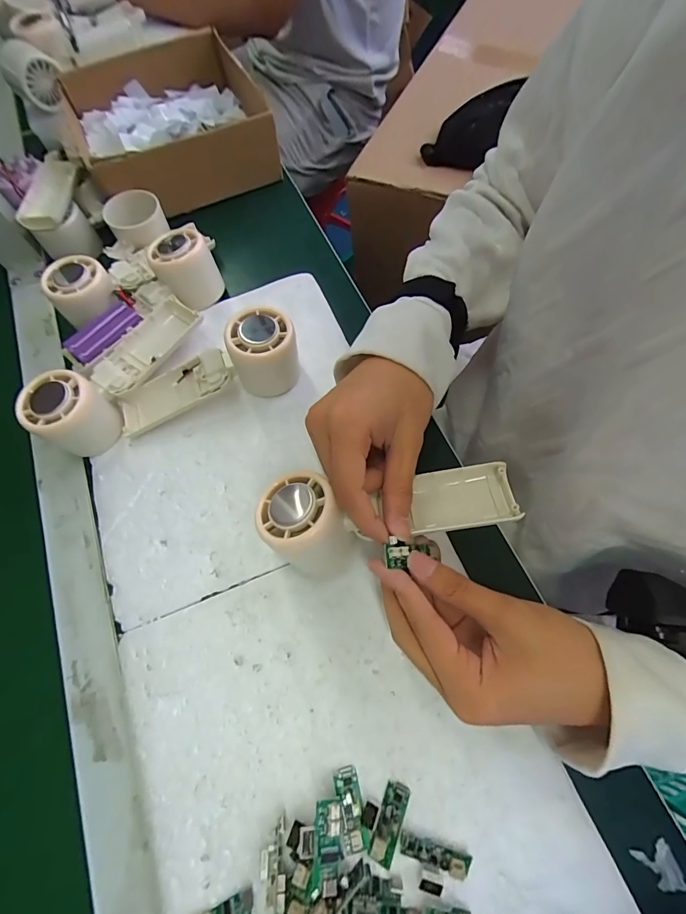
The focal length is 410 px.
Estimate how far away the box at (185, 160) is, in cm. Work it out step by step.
Opposite edges: (78, 155), (263, 97)
Real size ≈ 23.6 cm
Apparent size = √((263 − 78)² + (155 − 97)²) = 194 px
Distance = focal length × real size ÷ apparent size = 410 × 23.6 ÷ 194 = 49.9 cm
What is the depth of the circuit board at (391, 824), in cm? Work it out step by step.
Opposite edges: (400, 782), (378, 863)
Real size ≈ 5.0 cm
Apparent size = √((400 − 378)² + (863 − 782)²) = 84 px
Distance = focal length × real size ÷ apparent size = 410 × 5.0 ÷ 84 = 24.4 cm
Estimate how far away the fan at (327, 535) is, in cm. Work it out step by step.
Opposite edges: (256, 528), (524, 513)
Real size ≈ 18.8 cm
Apparent size = √((524 − 256)² + (528 − 513)²) = 268 px
Distance = focal length × real size ÷ apparent size = 410 × 18.8 ÷ 268 = 28.8 cm
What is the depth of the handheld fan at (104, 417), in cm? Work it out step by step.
Opposite edges: (15, 409), (230, 382)
Real size ≈ 18.2 cm
Apparent size = √((230 − 15)² + (409 − 382)²) = 217 px
Distance = focal length × real size ÷ apparent size = 410 × 18.2 ÷ 217 = 34.4 cm
